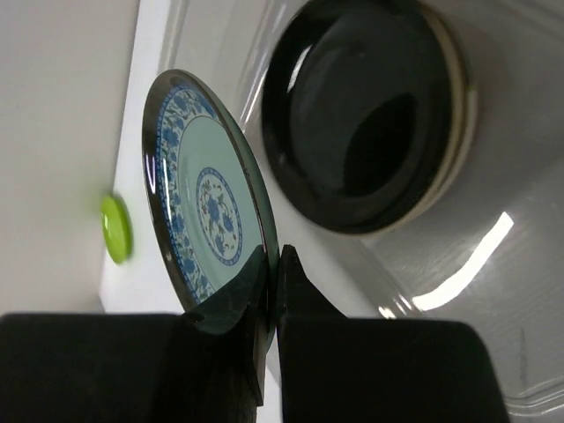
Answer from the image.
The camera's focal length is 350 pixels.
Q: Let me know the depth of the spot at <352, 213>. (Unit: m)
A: 0.227 meters
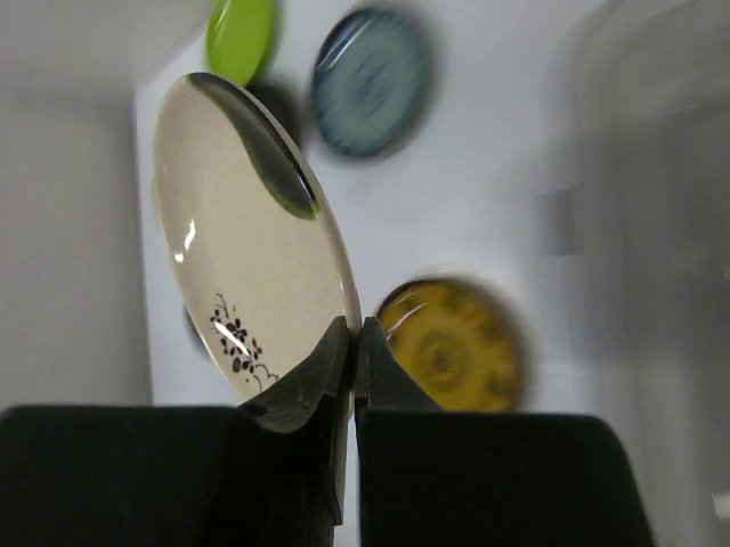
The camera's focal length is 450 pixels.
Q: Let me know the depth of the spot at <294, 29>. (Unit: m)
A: 0.509 meters
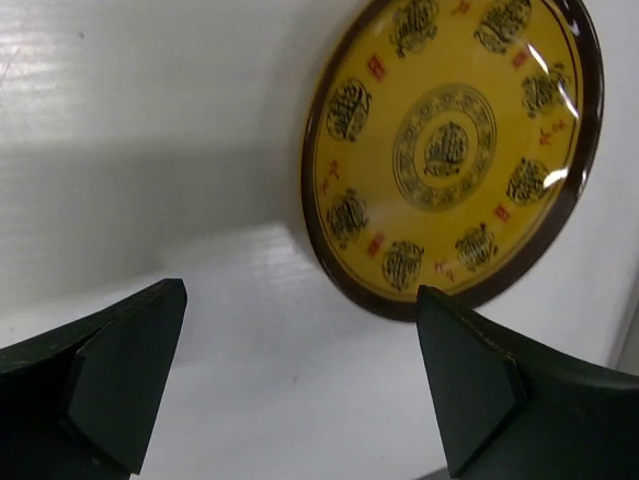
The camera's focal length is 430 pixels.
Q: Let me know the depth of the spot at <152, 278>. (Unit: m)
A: 0.159 meters
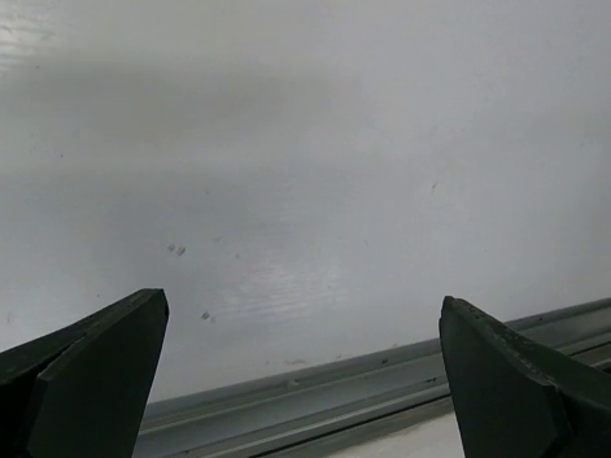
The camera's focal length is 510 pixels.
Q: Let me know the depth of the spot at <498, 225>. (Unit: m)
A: 0.358 meters
